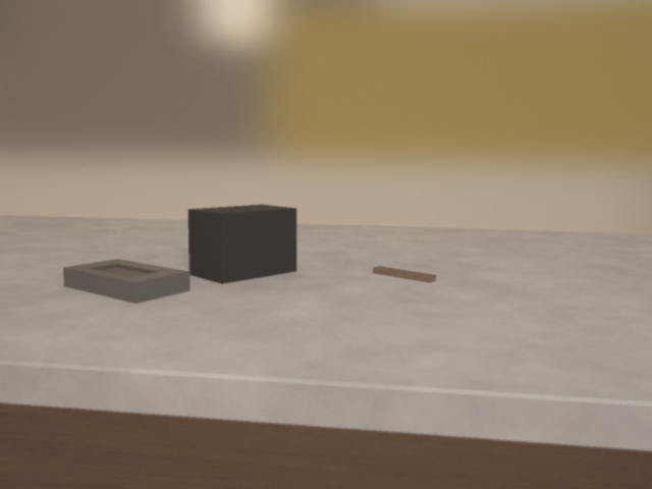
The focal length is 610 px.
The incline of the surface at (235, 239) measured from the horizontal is 90 degrees.
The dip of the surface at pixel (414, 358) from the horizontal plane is 0 degrees.
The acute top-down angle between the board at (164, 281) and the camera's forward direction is 55 degrees.
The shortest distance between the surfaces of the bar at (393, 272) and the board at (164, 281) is 0.21 m.
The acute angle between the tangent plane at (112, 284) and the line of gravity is 0 degrees.
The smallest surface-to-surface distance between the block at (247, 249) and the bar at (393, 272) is 0.09 m.
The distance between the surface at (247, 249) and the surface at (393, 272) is 0.16 m.
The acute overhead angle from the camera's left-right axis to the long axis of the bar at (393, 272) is 40 degrees.
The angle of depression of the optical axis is 9 degrees.
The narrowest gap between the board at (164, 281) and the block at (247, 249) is 0.04 m.
